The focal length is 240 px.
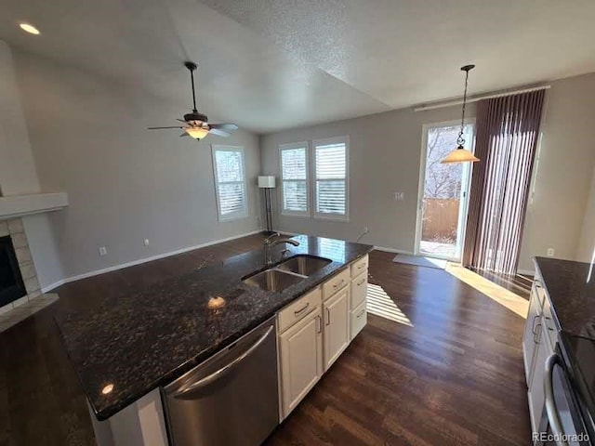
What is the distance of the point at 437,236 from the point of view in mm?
4363

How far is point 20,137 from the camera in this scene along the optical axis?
3170 millimetres

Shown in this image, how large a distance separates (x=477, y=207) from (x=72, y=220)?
20.6 feet

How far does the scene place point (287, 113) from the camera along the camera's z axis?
4.74 meters

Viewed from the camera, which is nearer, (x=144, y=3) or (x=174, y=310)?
(x=174, y=310)

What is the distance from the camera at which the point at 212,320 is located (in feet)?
3.72

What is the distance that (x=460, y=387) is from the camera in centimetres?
173

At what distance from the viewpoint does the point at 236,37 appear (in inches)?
97.6

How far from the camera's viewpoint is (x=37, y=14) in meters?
2.44

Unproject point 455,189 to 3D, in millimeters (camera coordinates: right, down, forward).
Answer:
(2653, -571, 4031)

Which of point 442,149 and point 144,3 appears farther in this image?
point 442,149

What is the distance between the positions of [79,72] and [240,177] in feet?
10.9

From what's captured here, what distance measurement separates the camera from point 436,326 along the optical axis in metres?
2.43

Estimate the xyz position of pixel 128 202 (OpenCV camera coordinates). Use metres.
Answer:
(-3.00, -0.37, 4.26)

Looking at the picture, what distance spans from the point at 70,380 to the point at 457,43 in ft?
14.3

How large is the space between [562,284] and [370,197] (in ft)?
11.8

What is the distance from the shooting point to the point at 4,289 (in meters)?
3.03

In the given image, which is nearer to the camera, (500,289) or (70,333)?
(70,333)

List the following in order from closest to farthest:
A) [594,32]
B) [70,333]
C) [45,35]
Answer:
[70,333] < [594,32] < [45,35]

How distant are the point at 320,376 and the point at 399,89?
3.59 m

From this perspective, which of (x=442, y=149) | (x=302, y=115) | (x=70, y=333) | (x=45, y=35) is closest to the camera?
(x=70, y=333)

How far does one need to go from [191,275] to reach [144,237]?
140 inches

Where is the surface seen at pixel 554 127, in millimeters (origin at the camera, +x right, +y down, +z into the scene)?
(3368, -1248, 3137)
